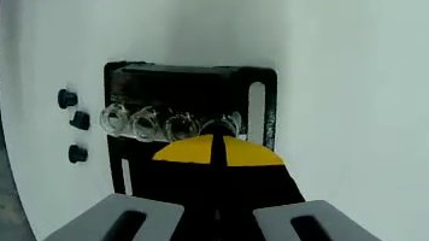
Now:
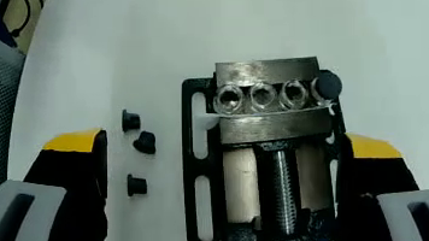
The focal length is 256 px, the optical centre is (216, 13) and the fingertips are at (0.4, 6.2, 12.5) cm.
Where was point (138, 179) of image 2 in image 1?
[81, 149]
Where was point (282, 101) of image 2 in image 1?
[164, 136]
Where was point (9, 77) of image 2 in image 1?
out of view
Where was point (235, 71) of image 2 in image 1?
[127, 84]
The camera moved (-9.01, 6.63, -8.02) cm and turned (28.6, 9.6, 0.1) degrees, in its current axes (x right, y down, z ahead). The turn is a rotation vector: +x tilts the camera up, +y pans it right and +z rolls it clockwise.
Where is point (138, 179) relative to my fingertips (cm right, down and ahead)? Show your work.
In image 1: (81, 149)
Lens distortion: too large to triangulate
Depth by eye ~ 16.1 cm
Right of the camera ~ -6.0 cm
Down from the camera ~ 12.8 cm
Offset = (right, down, depth) - fingertips = (-6.0, 12.8, 16.1) - (0.4, 6.2, 12.5) = (-6.4, 6.6, 3.6) cm
Would the fingertips close on that exact spot? no
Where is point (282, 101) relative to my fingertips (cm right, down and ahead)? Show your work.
In image 1: (164, 136)
Lens distortion: noticeable, but triangulation still works here
Corrected for the turn = (164, 136) rotated by (-28.6, -9.6, -0.1) degrees = (72, 391)
Disparity in y = 391 - 101 = 290 px
Pixels from centre = 391 - 13 = 378 px
Depth = (focal length * move down - pixels from centre * move ahead) / disparity = (256 * 6.63 - 378 * (-8.02)) / 290 = (1697.28 - (-3031.56)) / 290 = 4728.84 / 290 = 16.3 cm
Right of the camera ~ 4.5 cm
Down from the camera ~ 6.0 cm
Offset = (right, down, depth) - fingertips = (4.5, 6.0, 16.3) - (0.4, 6.2, 12.5) = (4.1, -0.2, 3.8) cm
Would the fingertips close on that exact spot? no
